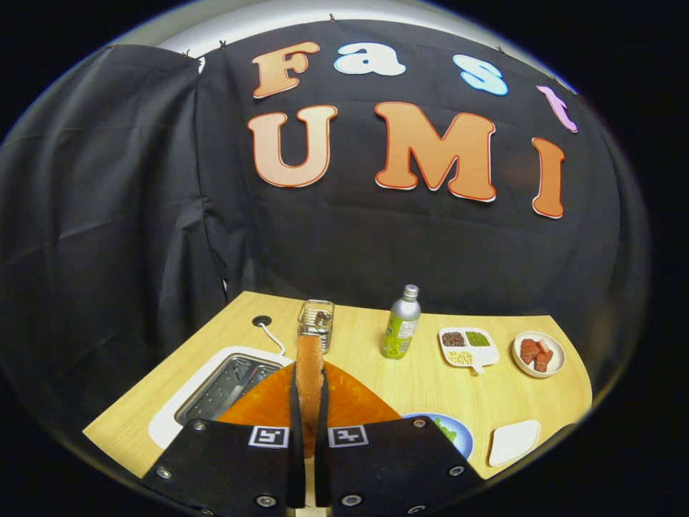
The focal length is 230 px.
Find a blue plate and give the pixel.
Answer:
(463, 434)

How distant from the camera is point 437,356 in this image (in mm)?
488

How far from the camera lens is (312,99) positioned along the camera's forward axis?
0.578m

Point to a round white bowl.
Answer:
[538,354]

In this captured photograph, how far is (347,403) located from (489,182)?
71.8 cm

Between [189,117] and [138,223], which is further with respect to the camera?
[189,117]

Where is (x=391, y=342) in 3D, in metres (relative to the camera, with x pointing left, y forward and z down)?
(-0.104, 0.460, 0.198)

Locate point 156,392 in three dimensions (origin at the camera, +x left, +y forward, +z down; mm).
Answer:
(357, 275, 306)

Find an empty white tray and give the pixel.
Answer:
(514, 441)

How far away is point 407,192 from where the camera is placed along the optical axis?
2.087 feet

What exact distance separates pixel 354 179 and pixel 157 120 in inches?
27.63

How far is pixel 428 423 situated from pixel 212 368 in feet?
0.865

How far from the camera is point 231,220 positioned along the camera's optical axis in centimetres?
83.4

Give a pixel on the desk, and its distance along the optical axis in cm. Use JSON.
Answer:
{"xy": [418, 380], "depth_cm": 41.3}

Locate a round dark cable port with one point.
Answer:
(261,320)

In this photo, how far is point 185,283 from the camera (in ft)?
2.305

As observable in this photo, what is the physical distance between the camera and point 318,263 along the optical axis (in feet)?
2.639

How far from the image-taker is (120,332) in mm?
437

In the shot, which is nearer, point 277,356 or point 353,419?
point 353,419

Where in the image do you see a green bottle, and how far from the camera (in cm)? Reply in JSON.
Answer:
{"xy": [401, 323], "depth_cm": 43.5}

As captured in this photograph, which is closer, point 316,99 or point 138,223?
point 138,223

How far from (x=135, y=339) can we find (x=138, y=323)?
0.232 ft

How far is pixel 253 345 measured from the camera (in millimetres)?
475
